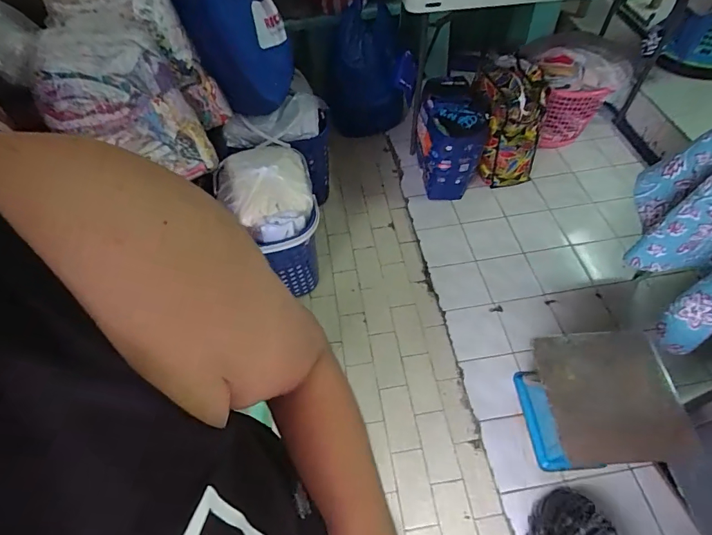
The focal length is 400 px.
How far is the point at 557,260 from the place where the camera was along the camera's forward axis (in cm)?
156.7

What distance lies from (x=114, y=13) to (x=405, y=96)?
3.588 feet

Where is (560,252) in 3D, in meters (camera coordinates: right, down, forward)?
(0.801, -0.057, 1.571)

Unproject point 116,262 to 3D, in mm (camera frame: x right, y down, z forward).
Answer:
(-81, -2, 136)

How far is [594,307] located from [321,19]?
1.633 metres

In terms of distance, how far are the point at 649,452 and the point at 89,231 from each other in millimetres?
1175

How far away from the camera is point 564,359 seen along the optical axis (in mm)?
1015

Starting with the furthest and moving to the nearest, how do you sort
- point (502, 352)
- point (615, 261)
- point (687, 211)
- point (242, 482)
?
point (615, 261)
point (502, 352)
point (687, 211)
point (242, 482)

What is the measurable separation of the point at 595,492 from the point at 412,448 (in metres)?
0.509

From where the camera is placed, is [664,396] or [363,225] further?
[363,225]

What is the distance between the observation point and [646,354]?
0.996 meters

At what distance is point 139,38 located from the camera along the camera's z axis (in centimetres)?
119.0

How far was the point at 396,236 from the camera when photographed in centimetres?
166.3

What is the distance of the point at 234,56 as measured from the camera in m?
1.424

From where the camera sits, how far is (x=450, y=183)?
164.8cm

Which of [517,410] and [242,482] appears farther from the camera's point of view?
[517,410]

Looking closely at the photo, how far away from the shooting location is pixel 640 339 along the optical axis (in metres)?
1.013

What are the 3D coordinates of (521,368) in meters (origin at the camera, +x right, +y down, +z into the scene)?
(0.540, 0.330, 1.312)

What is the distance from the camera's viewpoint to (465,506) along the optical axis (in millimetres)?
1122

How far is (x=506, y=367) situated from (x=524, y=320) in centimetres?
19.3

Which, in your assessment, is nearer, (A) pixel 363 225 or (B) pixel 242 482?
(B) pixel 242 482

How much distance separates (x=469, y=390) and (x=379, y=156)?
114.0 centimetres

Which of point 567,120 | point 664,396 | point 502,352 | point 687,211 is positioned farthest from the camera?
point 567,120
